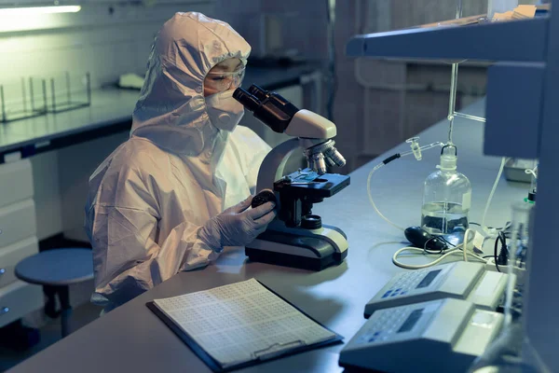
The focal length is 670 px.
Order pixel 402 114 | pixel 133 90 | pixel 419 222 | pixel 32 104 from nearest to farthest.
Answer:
pixel 419 222 < pixel 32 104 < pixel 133 90 < pixel 402 114

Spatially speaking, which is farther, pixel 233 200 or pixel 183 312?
pixel 233 200

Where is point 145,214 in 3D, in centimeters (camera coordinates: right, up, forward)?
(-34, -7, 170)

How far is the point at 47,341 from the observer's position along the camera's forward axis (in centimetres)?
290

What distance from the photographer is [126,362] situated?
1142mm

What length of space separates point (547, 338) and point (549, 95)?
0.34 metres

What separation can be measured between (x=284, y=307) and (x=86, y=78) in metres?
2.94

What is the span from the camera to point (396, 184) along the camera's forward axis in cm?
223

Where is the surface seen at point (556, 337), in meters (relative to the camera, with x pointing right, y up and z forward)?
(0.39, -0.21, 0.93)

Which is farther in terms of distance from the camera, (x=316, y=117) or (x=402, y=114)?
(x=402, y=114)

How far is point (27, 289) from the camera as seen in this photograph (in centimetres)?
286

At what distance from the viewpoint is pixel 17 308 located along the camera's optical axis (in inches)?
111

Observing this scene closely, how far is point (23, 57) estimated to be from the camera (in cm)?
351

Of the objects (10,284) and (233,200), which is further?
(10,284)

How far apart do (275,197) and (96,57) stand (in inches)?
108

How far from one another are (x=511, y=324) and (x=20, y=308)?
2392 millimetres

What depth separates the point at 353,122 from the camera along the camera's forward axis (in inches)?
201

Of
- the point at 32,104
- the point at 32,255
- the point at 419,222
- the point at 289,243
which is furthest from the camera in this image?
the point at 32,104

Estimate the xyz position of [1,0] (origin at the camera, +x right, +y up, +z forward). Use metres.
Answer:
(-1.24, 0.83, 2.98)

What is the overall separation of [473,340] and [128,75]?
339 cm

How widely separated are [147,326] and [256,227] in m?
0.38

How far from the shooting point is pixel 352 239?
68.2 inches

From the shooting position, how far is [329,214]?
191 cm
